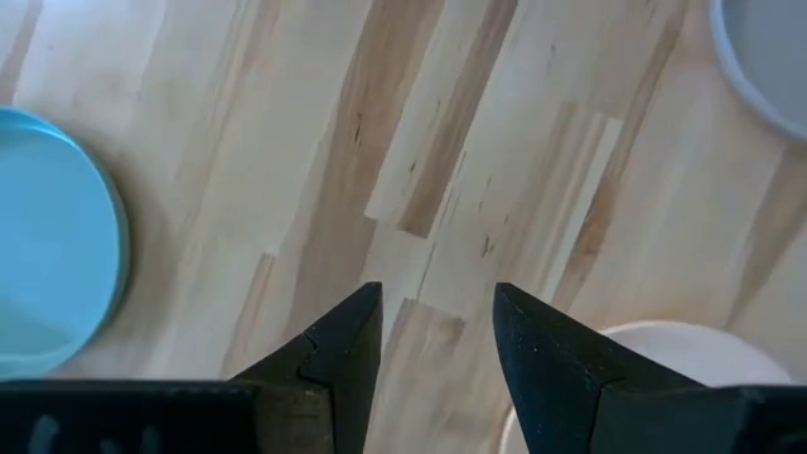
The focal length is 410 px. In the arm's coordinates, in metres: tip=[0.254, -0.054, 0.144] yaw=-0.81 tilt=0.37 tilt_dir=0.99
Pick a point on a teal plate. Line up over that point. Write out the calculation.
Teal plate: at (63, 215)
Spot straight below the gripper: (444, 263)
Offset right in the picture: about -0.269 m
Offset up in the picture: about 0.034 m
Picture right, in the arm's axes = (cos(yaw), sin(yaw)) = (cos(-0.81), sin(-0.81)) = (0.689, -0.724)
Picture up, in the arm's axes = (-sin(yaw), cos(yaw)) = (0.724, 0.689)
Move = offset right * picture right + offset up * picture up = -0.269 * (0.689, -0.724) + 0.034 * (0.724, 0.689) = (-0.161, 0.218) m
New position = tip + move = (0.254, -0.054) + (-0.161, 0.218) = (0.093, 0.164) m
Distance to move = sqrt((-0.161)^2 + 0.218^2) = 0.271 m
Already lined up (within 0.02 m)? 0.271 >= 0.02, so no
